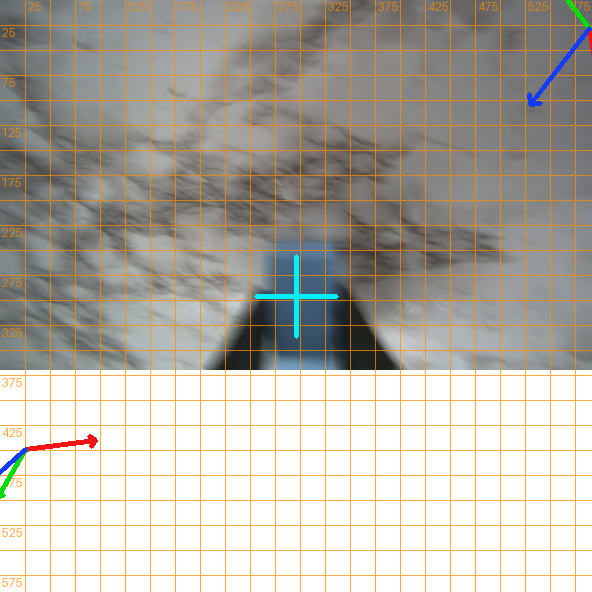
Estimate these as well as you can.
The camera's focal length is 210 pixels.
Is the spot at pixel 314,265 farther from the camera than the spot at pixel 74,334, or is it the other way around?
The spot at pixel 74,334
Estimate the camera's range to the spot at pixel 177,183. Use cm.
Approximately 10.7 centimetres
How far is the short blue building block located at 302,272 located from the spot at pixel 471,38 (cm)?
Approximately 10.2 centimetres
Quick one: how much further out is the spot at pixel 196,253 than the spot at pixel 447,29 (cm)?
Approximately 3.5 centimetres
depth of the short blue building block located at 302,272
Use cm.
Approximately 8.2 centimetres
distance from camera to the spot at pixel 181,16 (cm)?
Approximately 9.5 centimetres
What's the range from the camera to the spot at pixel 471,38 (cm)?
Approximately 7.4 centimetres
